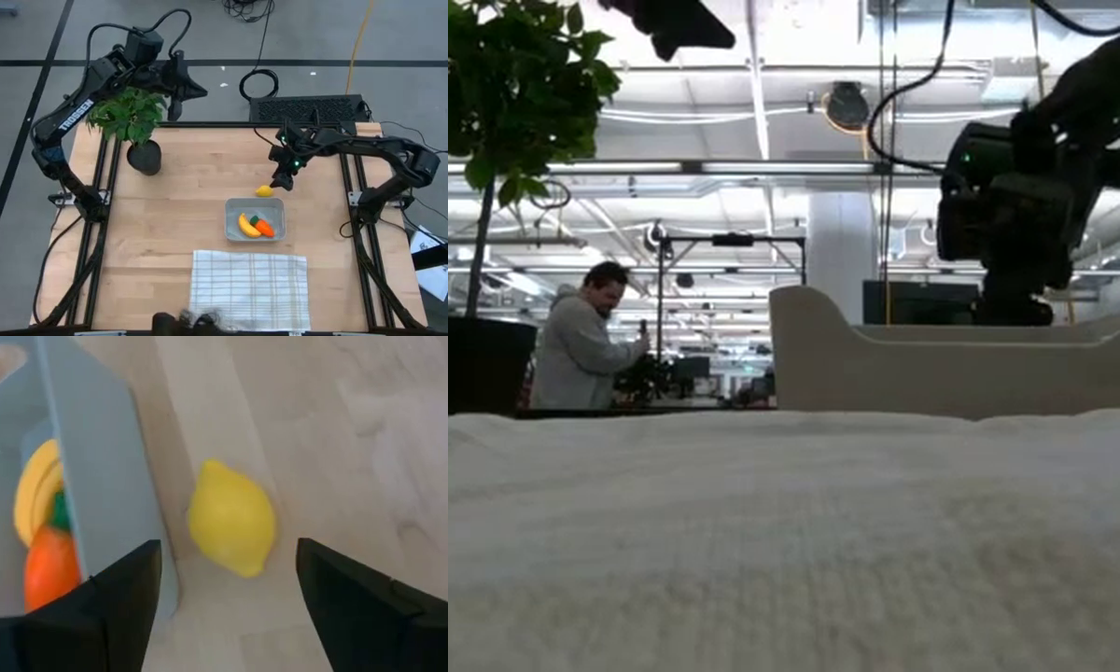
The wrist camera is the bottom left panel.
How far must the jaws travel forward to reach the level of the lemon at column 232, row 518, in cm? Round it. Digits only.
4

